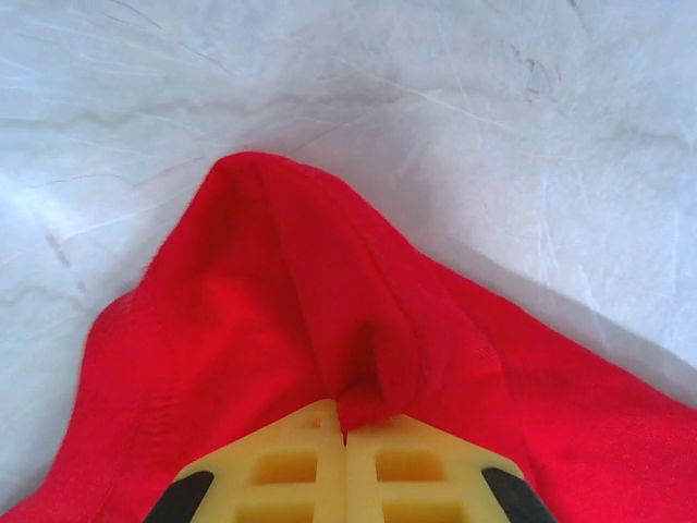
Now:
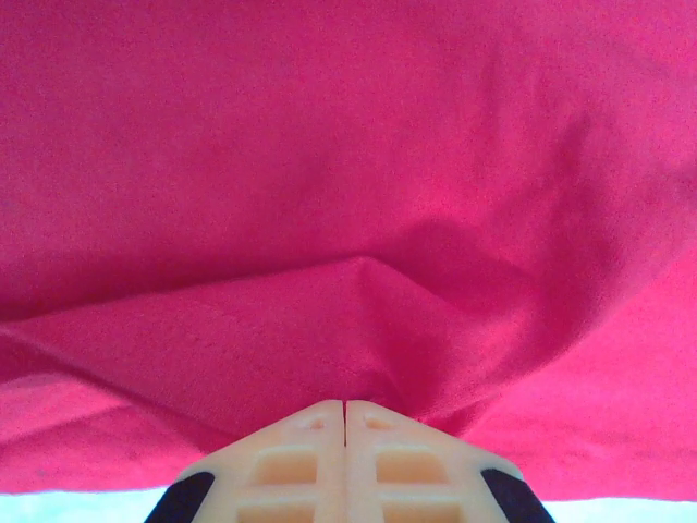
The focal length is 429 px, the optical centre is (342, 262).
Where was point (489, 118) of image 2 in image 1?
out of view
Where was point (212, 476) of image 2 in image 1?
on the gripper
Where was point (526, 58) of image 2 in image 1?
out of view
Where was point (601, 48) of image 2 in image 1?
out of view
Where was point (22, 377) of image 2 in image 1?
out of view
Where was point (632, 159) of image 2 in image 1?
out of view
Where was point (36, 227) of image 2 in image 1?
out of view
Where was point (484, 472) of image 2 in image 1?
on the gripper
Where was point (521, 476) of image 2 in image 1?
on the gripper
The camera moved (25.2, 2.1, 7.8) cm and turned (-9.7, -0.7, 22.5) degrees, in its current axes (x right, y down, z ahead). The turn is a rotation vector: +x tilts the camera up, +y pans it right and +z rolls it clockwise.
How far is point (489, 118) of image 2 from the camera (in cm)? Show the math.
Same point in image 1: out of view, so can't triangulate
Estimated depth ≈ 8.5 cm
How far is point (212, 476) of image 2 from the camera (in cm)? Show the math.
Same point in image 1: it moves with the camera, so can't triangulate
Estimated depth ≈ 6.2 cm
